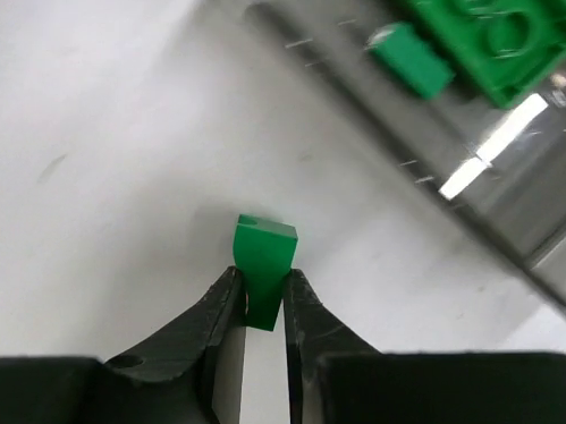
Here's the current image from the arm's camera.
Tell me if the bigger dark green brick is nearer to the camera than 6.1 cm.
No.

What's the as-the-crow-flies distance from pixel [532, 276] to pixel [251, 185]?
Around 11.2 cm.

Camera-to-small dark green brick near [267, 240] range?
It's 13.4 cm away.

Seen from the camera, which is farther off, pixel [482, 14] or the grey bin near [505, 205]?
It's the grey bin near [505, 205].

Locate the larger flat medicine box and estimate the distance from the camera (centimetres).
I can't answer that: there isn't a larger flat medicine box in the photo.

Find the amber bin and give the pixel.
I can't see the amber bin here.

